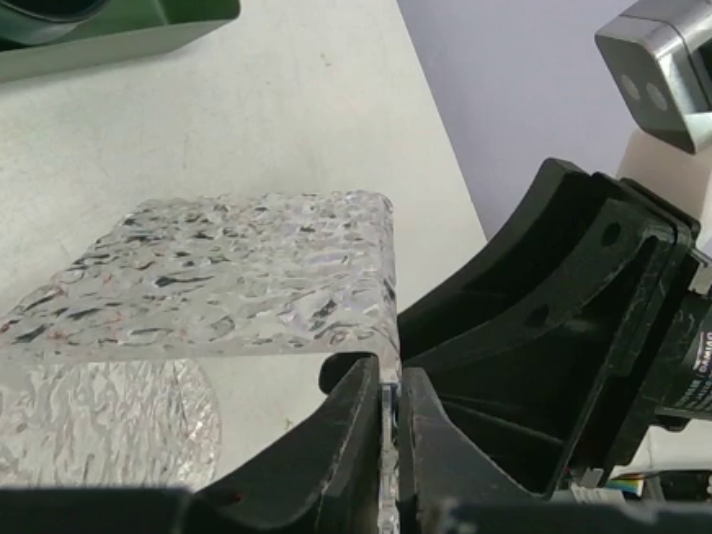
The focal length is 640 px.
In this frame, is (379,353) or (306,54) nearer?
(379,353)

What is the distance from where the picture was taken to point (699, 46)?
175 mm

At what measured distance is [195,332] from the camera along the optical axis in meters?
0.12

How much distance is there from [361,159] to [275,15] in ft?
0.45

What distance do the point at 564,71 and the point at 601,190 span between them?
0.53 metres

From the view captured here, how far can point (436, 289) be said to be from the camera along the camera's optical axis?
0.758 feet

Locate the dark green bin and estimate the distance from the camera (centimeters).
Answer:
[61, 56], 32.0 centimeters

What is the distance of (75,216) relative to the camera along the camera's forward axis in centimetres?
35.0

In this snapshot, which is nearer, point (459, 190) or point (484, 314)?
point (484, 314)

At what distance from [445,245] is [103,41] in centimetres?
43.4

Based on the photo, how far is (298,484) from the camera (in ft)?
0.26

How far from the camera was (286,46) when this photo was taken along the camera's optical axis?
52.9 cm

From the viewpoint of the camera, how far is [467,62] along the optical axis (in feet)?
2.40

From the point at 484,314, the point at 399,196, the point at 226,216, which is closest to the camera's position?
the point at 226,216

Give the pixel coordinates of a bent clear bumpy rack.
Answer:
(221, 281)

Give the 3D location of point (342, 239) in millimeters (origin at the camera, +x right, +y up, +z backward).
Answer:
(-3, 7, -177)

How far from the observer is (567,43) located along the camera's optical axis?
26.51 inches

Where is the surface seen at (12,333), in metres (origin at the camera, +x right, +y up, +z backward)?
(-0.067, -0.013, -0.131)

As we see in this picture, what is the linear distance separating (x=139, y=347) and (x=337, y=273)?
5.0 centimetres
